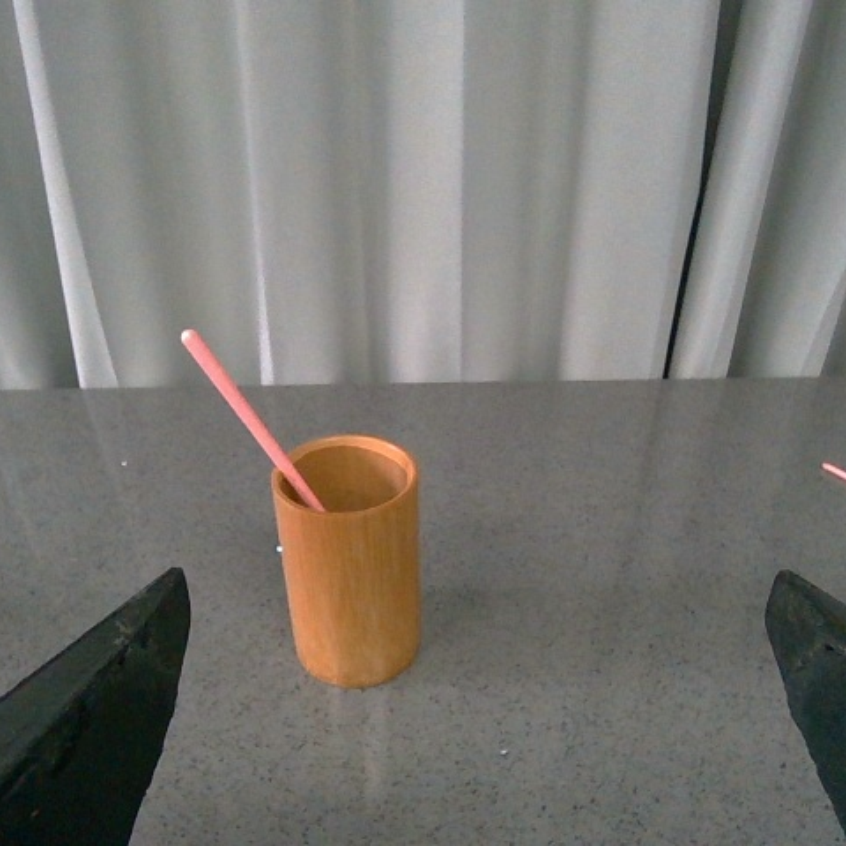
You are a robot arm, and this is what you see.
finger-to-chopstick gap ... 27 centimetres.
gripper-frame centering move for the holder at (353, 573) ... Left by 4 centimetres / down by 17 centimetres.
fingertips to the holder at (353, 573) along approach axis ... 20 centimetres.
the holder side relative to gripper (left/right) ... Left.
